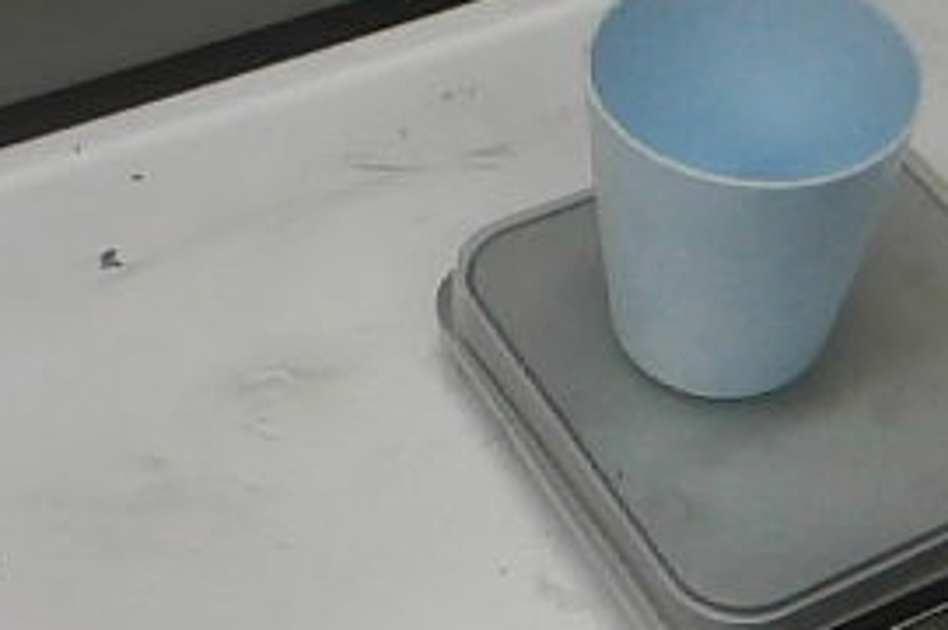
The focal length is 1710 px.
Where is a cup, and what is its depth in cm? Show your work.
Pixel: (753, 92)
Endpoints: (596, 182), (893, 182)
Size in pixels = 893 - 596 = 297 px
Real size ~ 6.6 cm
Distance = focal length * real size / size in pixels = 1710 * 6.6 / 297 = 38.0 cm
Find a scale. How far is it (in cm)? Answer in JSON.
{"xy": [918, 575], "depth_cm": 42.2}
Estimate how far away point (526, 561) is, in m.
0.449
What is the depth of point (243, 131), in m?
0.543
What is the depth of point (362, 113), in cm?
55.0
